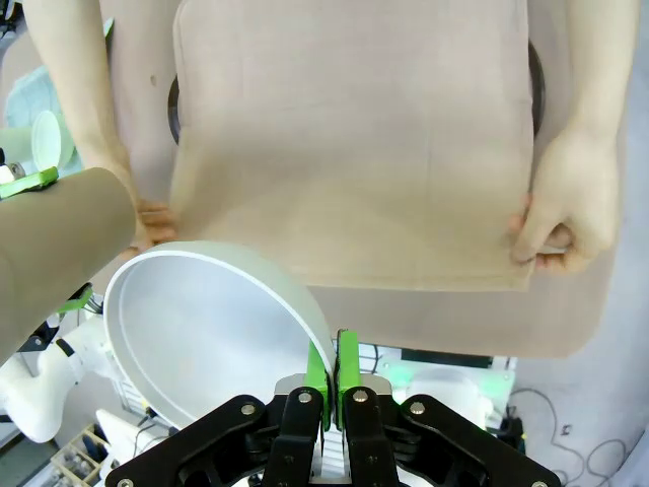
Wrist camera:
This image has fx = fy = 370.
Find which of the bowl at x=204, y=325 and the mat at x=355, y=142 lies farther from the camera.
A: the bowl
B: the mat
B
Next, the distance between the mat at x=355, y=142 and the bowl at x=204, y=325.
A: 991 mm
B: 130 mm
C: 256 mm
D: 504 mm
C
Camera distance of the spot at x=544, y=373?
A: 792 mm
B: 1320 mm
B
How far from the camera would you say the spot at x=443, y=270 is?
A: 1289 mm
B: 681 mm
C: 360 mm
D: 190 mm
C
the depth at the spot at x=419, y=156?
A: 597 mm
B: 1031 mm
C: 345 mm
D: 200 mm
C
For the spot at x=509, y=255 and the spot at x=49, y=266, which is farther from the camera?
A: the spot at x=509, y=255
B: the spot at x=49, y=266
A
camera to the spot at x=390, y=73 distance pls
A: 334 mm
B: 176 mm
C: 634 mm
D: 1204 mm
A
Find the distance between the spot at x=567, y=155 and the camera.
A: 209 mm
B: 384 mm
A
